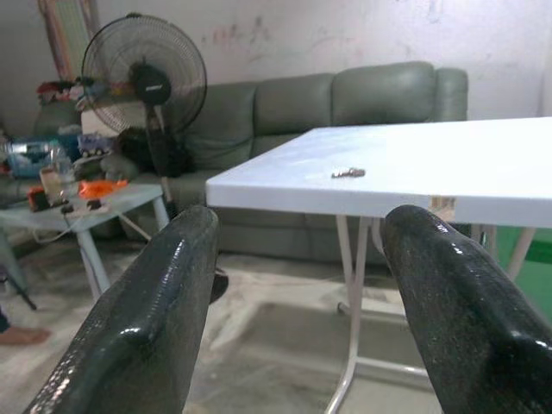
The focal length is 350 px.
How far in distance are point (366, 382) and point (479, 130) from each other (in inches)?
29.60

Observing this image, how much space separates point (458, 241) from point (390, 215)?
0.100ft

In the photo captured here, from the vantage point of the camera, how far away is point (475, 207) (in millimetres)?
454

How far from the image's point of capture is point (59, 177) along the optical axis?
1.588m

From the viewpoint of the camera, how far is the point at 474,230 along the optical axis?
87.1 centimetres

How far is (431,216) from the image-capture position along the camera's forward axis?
0.090 metres

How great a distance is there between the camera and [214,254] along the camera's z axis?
0.313 ft

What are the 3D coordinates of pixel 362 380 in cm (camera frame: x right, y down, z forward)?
(25.1, 51.5, 101.6)

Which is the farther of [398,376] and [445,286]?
[398,376]

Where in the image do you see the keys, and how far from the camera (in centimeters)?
[348, 172], 61.2 centimeters

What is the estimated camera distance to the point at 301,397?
97.9 centimetres

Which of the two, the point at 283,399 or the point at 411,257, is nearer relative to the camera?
the point at 411,257

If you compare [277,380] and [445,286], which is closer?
[445,286]

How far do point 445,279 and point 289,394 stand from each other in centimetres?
105.9

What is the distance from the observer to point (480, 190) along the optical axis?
0.471 m

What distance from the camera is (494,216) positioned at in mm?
448

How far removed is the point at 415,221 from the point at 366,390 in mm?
1061

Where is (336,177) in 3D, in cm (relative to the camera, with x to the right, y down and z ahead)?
(10.2, -4.3, 59.4)
